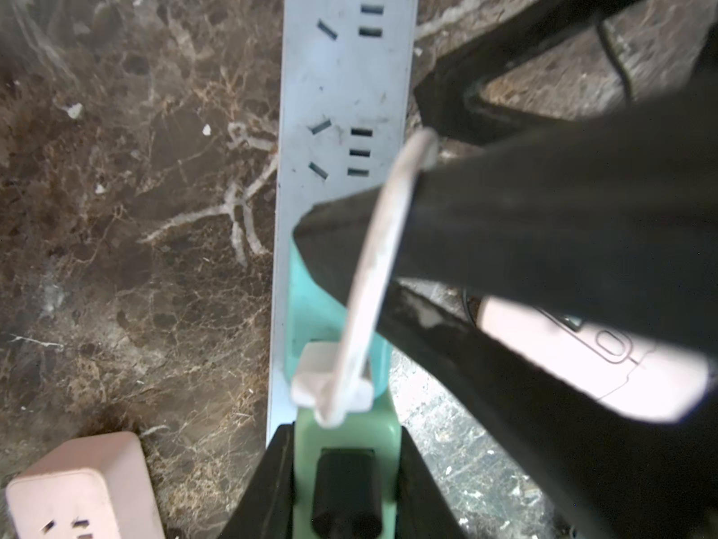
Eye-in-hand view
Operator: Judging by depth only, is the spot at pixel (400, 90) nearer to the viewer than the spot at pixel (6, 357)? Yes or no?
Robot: yes
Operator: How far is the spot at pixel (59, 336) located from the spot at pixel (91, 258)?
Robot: They're about 0.04 meters apart.
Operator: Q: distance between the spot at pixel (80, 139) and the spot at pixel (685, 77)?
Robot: Roughly 0.26 meters.
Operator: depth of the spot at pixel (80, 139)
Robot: About 0.12 meters.
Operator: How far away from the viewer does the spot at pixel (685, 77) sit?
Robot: It's 0.14 meters away.
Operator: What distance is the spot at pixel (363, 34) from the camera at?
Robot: That's 0.10 meters.
